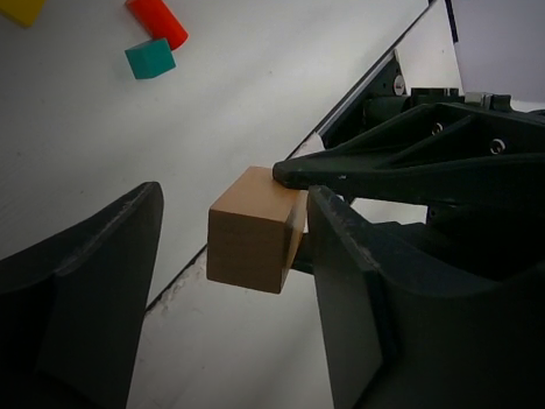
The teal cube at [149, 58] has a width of 3.4 centimeters.
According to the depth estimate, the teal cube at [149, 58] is 34.6 centimeters from the camera.
